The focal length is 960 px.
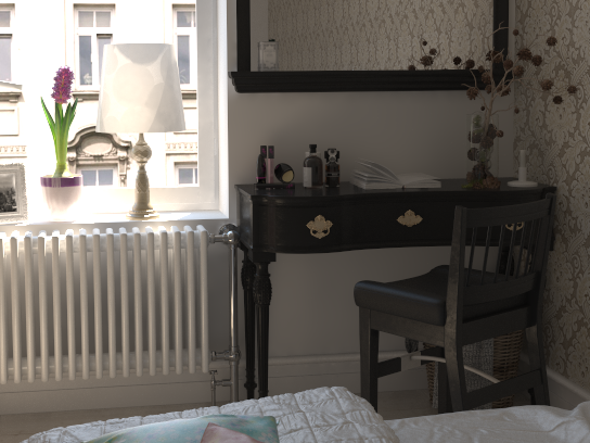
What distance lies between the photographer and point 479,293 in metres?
2.77

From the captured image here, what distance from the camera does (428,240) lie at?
3.37 meters

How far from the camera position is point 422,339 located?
2.83m

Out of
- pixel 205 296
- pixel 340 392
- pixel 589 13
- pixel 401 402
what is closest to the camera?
pixel 340 392

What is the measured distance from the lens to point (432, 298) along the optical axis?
278 centimetres

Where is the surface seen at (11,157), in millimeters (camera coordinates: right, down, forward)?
(-1094, -244, 3621)

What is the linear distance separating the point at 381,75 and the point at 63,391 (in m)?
1.66

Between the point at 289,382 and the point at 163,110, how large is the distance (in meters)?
1.15

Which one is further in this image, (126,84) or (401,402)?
(401,402)

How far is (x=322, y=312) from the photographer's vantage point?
12.2ft

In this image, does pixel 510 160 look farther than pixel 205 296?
Yes

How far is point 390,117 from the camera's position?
12.0ft

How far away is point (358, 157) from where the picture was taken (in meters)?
3.60

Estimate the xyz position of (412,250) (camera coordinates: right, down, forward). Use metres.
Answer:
(0.45, 0.11, 3.76)

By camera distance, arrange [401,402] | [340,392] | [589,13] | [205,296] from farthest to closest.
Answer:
1. [401,402]
2. [205,296]
3. [589,13]
4. [340,392]

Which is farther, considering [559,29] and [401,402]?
[401,402]

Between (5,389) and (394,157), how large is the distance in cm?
169

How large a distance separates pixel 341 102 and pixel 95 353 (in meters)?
1.29

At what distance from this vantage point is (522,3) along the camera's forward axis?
3.65 metres

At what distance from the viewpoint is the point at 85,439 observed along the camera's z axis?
1.90 m

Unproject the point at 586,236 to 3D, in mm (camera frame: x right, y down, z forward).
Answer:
(972, 45, 3291)

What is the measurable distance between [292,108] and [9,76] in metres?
1.09

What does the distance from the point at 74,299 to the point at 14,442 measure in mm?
527
